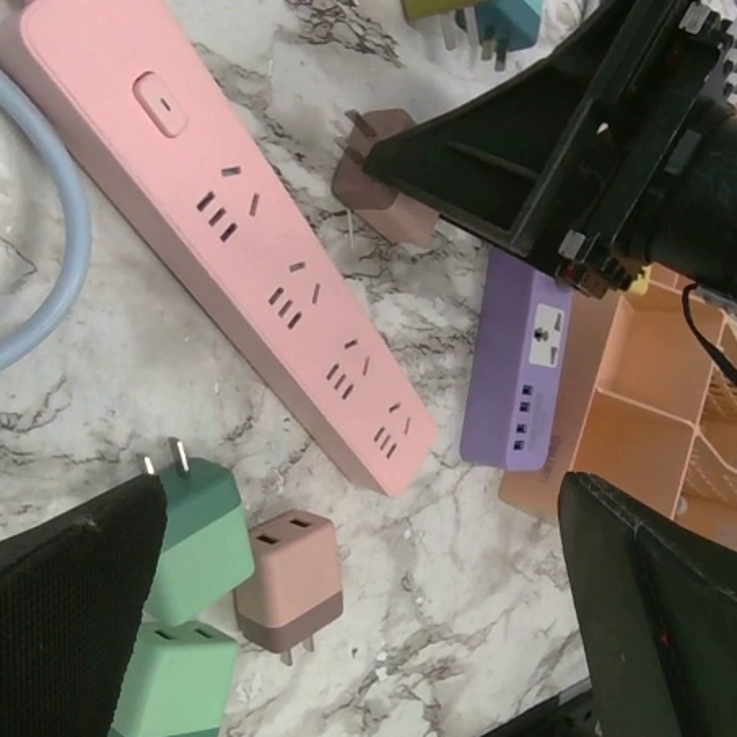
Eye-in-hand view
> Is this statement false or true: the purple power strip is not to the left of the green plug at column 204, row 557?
true
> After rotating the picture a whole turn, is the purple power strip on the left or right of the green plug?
right
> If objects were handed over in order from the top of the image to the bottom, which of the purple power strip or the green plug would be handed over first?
the purple power strip
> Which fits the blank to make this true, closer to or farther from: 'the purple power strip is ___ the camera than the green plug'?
farther from
